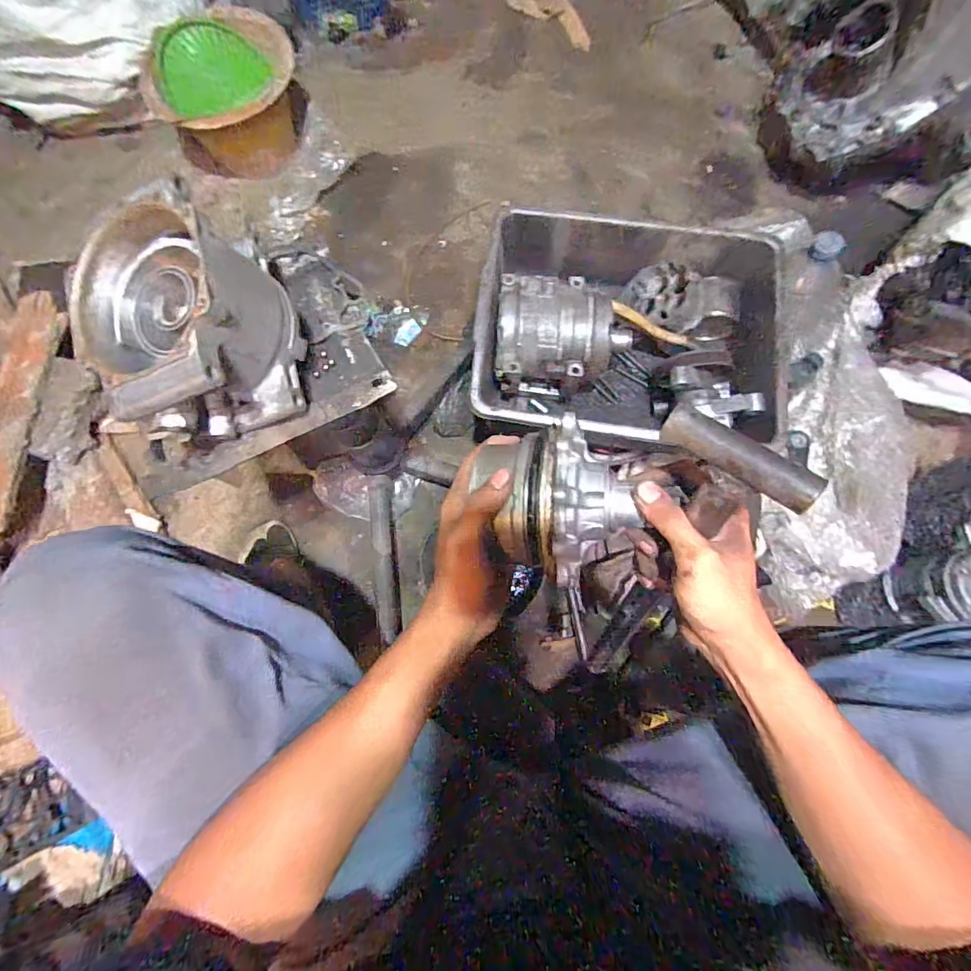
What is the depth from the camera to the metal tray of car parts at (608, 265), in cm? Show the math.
Edges: (473, 326), (777, 326)
Real span across the view ≈ 43.2 cm
Span in pixels = 777 - 473 = 304 px
Focal length ≈ 470 px
Depth = focal length × real span / span in pixels = 470 × 43.2 / 304 = 66.8 cm
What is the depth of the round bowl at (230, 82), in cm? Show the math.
Edges: (223, 6), (223, 177)
Real span across the view ≈ 32.0 cm
Span in pixels = 177 - 6 = 171 px
Depth = focal length × real span / span in pixels = 470 × 32.0 / 171 = 88.0 cm
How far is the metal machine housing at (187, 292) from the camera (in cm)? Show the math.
Edges: (179, 177), (179, 433)
Real span across the view ≈ 19.4 cm
Span in pixels = 433 - 177 = 256 px
Depth = focal length × real span / span in pixels = 470 × 19.4 / 256 = 35.6 cm
